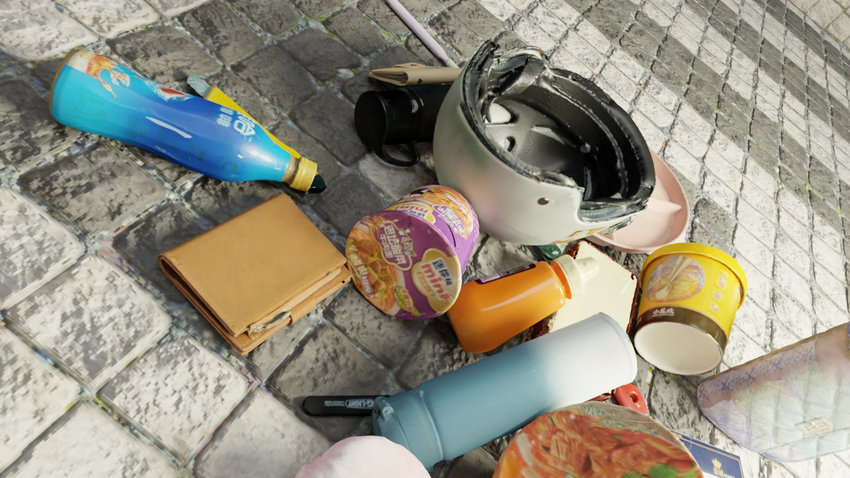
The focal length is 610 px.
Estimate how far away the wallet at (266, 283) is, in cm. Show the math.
Edge pixels: (196, 309), (318, 229)
Physical size parallel to the image plane ≈ 12.3 cm
Apparent size = √((318 − 196)² + (309 − 229)²) = 146 px
Depth = focal length × physical size / apparent size = 610 × 12.3 / 146 = 51.4 cm
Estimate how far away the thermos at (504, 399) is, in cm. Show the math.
Edge pixels: (375, 434), (629, 338)
Physical size parallel to the image plane ≈ 22.1 cm
Apparent size = √((629 − 375)² + (434 − 338)²) = 272 px
Depth = focal length × physical size / apparent size = 610 × 22.1 / 272 = 49.6 cm
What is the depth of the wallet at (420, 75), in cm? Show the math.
Edge pixels: (368, 74), (461, 69)
Physical size parallel to the image plane ≈ 11.6 cm
Apparent size = √((461 − 368)² + (74 − 69)²) = 93 px
Depth = focal length × physical size / apparent size = 610 × 11.6 / 93 = 76.1 cm
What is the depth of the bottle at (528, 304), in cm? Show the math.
Edge pixels: (453, 329), (593, 259)
Physical size parallel to the image plane ≈ 14.9 cm
Apparent size = √((593 − 453)² + (329 − 259)²) = 157 px
Depth = focal length × physical size / apparent size = 610 × 14.9 / 157 = 57.9 cm
